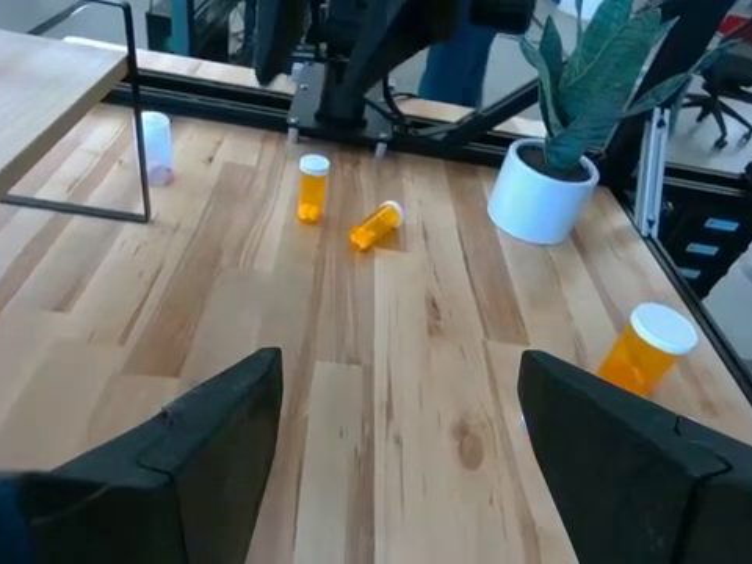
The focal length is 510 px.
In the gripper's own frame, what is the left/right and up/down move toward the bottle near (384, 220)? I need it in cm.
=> Shift 0.7 centimeters right and 5.3 centimeters down.
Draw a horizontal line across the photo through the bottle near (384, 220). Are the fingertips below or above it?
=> The fingertips appear below the bottle near (384, 220) in the photo.
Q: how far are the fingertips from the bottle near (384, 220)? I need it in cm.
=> 39.4 centimeters, roughly.
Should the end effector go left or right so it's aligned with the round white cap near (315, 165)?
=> Left, judging by the image.
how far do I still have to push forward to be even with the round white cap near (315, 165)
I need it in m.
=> Approx. 0.379 meters.
